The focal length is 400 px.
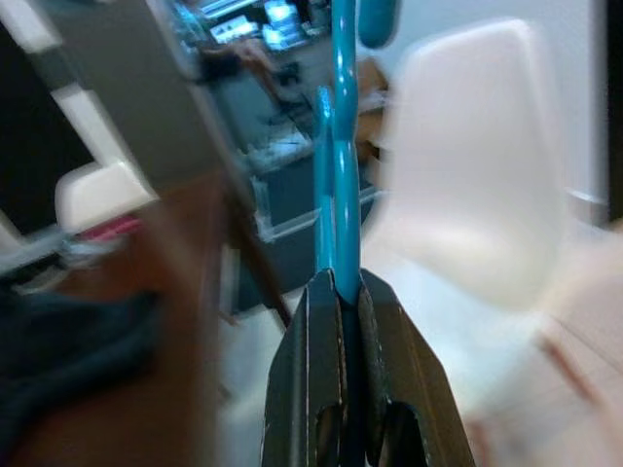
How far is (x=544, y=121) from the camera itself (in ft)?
1.76

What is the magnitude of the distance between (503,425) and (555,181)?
22.11 inches

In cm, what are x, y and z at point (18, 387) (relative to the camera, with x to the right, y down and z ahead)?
(-22.0, 11.7, 29.5)

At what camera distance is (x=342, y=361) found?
0.07 meters

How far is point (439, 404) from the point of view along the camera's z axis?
2.52 inches

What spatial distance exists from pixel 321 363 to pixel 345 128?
0.203 feet

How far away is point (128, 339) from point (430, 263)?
22.70 inches

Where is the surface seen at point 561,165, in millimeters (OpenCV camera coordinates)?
(339, -89, 531)

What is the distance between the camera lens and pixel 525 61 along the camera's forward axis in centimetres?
54.5

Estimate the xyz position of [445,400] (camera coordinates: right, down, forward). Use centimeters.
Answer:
(2.2, 2.8, 6.5)

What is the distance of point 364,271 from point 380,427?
0.04 metres

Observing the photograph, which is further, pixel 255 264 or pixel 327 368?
pixel 255 264

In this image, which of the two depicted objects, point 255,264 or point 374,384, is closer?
point 374,384

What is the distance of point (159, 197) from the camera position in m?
0.92

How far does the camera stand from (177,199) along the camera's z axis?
0.86m

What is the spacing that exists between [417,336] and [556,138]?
56.9cm

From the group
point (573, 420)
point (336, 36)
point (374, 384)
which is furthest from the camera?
point (573, 420)

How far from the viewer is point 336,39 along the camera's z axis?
0.10 metres

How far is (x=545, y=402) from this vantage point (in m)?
0.85

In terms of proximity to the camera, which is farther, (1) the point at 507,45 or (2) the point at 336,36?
(1) the point at 507,45

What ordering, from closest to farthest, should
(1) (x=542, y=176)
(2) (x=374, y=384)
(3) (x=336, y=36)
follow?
1. (2) (x=374, y=384)
2. (3) (x=336, y=36)
3. (1) (x=542, y=176)

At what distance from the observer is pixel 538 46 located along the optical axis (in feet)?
1.75
